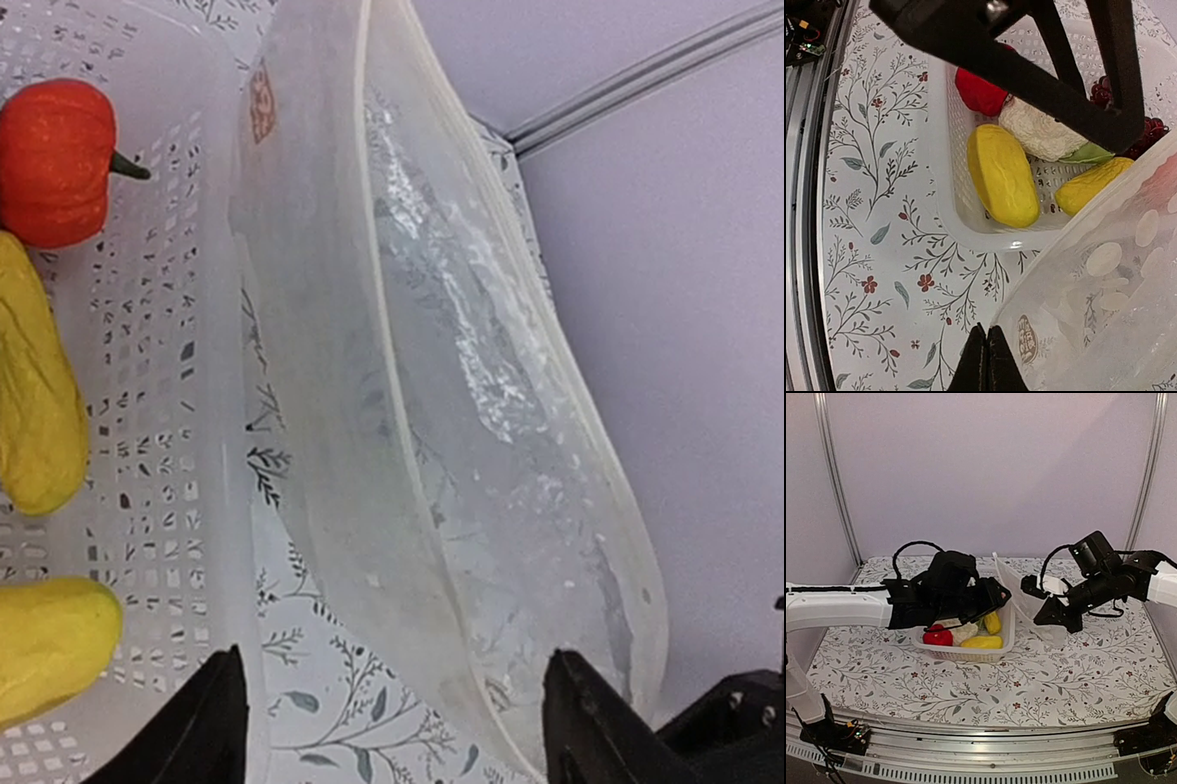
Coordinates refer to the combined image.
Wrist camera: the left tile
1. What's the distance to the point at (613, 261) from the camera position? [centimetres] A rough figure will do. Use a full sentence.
The distance between the camera and the point at (613, 261) comes out to 67 cm.
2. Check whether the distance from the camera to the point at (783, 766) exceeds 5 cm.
Yes
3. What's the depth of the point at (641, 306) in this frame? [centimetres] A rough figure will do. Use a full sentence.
The distance between the camera and the point at (641, 306) comes out to 64 cm.
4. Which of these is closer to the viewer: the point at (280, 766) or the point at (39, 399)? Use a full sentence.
Between the point at (39, 399) and the point at (280, 766), the nearer to the camera turns out to be the point at (39, 399).
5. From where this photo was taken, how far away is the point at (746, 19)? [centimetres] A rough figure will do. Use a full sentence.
The z-distance from the camera to the point at (746, 19) is 51 cm.
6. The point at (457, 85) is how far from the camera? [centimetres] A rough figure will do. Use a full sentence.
Looking through the camera, the point at (457, 85) is about 63 cm away.
